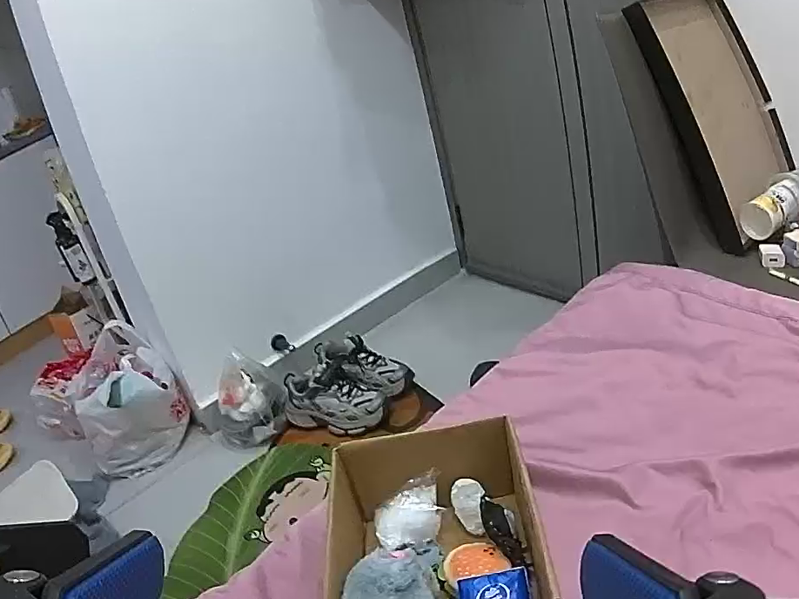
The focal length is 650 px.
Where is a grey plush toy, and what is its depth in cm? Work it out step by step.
Position in the image: (387, 590)
Opposite edges: (342, 595), (432, 588)
Size in pixels = sqrt((432 - 342)^2 + (595 - 588)^2) = 90 px
Real size: about 6.5 cm
Depth = focal length * real size / size in pixels = 650 * 6.5 / 90 = 46.9 cm
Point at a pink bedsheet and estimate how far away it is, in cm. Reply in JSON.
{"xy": [707, 421], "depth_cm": 58.7}
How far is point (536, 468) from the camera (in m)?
0.598
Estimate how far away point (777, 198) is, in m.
0.875
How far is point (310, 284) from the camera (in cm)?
170.3
